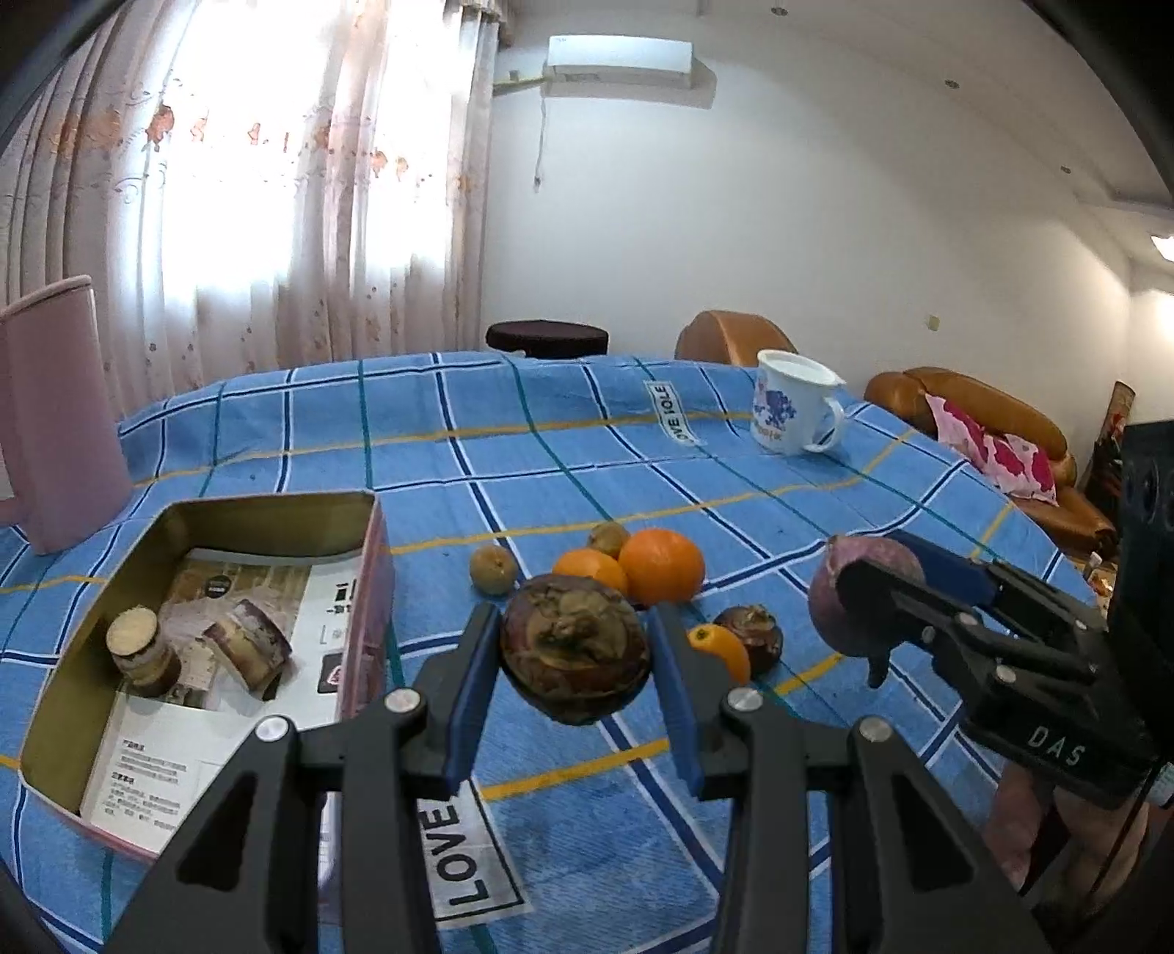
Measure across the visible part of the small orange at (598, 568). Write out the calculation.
Actual size ≈ 3.4 cm
Edges: (561, 556), (627, 578)
Size in pixels = √((627 − 561)² + (578 − 556)²) = 70 px
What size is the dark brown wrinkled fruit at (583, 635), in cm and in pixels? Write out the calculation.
Actual size ≈ 3.6 cm
Edges: (523, 696), (622, 596)
Size in pixels = √((622 − 523)² + (696 − 596)²) = 141 px
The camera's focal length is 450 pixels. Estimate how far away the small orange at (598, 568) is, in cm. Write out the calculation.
Distance = focal length × actual size ÷ size in pixels = 450 × 3.4 ÷ 70 = 21.9 cm
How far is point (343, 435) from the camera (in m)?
0.360
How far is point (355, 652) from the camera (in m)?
0.138
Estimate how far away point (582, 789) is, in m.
0.139
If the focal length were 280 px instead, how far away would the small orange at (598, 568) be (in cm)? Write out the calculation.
Distance = focal length × actual size ÷ size in pixels = 280 × 3.4 ÷ 70 = 13.6 cm
